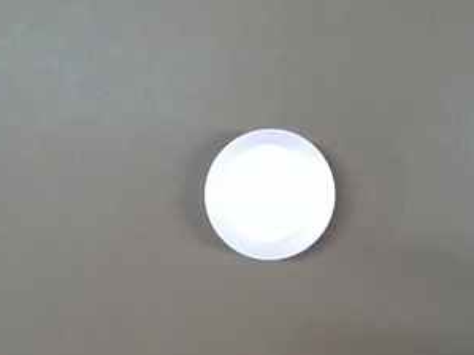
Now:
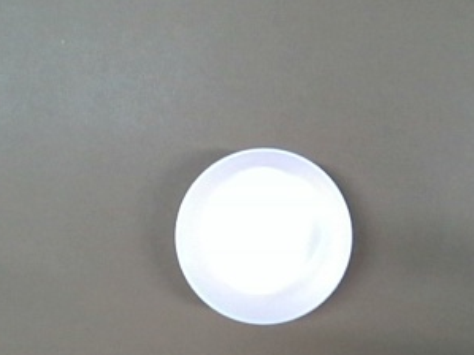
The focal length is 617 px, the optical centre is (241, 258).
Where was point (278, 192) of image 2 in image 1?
[281, 163]
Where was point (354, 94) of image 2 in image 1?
[338, 89]
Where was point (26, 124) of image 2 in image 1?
[90, 112]
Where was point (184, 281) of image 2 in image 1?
[209, 231]
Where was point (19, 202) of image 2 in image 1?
[84, 171]
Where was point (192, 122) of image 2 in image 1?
[216, 110]
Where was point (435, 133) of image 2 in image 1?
[399, 119]
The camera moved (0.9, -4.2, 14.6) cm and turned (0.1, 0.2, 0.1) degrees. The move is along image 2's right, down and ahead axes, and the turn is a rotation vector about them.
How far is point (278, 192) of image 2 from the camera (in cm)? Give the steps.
Same point in image 1: (281, 163)
Lens distortion: small
Without the rotation = (281, 163) rotated by (-0.1, -0.2, -0.1) degrees = (279, 164)
Shift in y = 164 - 192 = -28 px
Pixels from centre = 164 - 258 = -94 px
Depth = (focal length * move down - pixels from centre * move ahead) / shift = (617 * (-4.2) - (-94) * 14.6) / (-28) = (-2591.4 - (-1372.4)) / (-28) = -1219 / (-28) = 43.5 cm
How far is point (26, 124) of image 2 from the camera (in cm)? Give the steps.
Same point in image 1: (90, 112)
Lens distortion: small
Without the rotation = (90, 112) rotated by (-0.1, -0.2, -0.1) degrees = (88, 113)
Shift in x = 88 - 26 = 62 px
Pixels from centre = 88 - 241 = -153 px
Depth = (focal length * move right - pixels from centre * move ahead) / shift = (617 * 0.9 - (-153) * 14.6) / 62 = (555.3 - (-2233.8)) / 62 = 2789.1 / 62 = 45.0 cm
